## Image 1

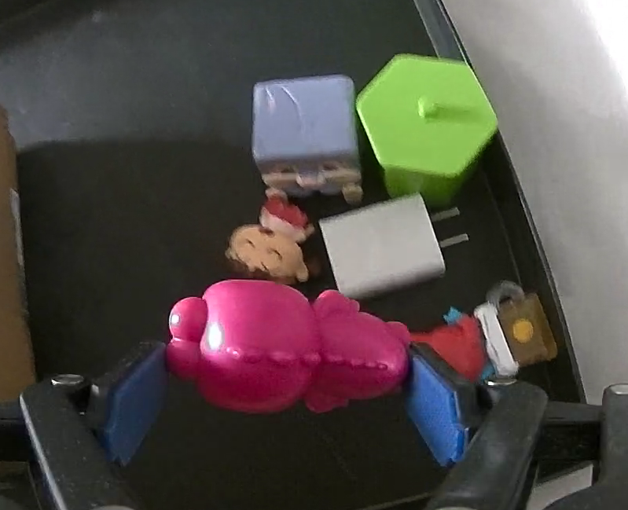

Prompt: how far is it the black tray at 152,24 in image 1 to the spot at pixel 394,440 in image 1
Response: Approx. 276 mm

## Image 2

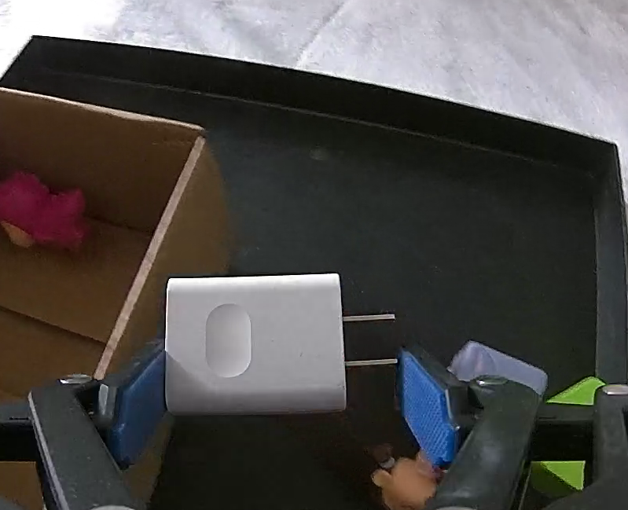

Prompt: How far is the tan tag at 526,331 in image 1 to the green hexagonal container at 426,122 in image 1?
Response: Approx. 97 mm

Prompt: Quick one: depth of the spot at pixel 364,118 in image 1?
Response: Approx. 241 mm

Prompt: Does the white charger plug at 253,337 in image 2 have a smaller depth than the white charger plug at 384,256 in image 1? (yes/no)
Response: Yes

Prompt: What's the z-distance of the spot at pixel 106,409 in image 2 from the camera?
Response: Approx. 99 mm

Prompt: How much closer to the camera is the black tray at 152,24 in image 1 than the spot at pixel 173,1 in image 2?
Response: 134 mm

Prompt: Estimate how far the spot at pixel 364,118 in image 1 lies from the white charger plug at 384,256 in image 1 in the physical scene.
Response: Approx. 60 mm

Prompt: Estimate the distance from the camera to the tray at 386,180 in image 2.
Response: Approx. 370 mm

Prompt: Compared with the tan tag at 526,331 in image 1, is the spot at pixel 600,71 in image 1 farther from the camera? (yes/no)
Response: Yes

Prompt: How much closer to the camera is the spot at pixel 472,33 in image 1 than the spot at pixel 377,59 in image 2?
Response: 149 mm

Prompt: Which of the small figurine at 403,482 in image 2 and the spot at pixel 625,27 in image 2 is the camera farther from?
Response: The spot at pixel 625,27 in image 2

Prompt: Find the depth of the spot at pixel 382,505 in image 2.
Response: Approx. 276 mm

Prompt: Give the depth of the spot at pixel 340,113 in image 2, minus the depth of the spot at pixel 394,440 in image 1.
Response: 142 mm

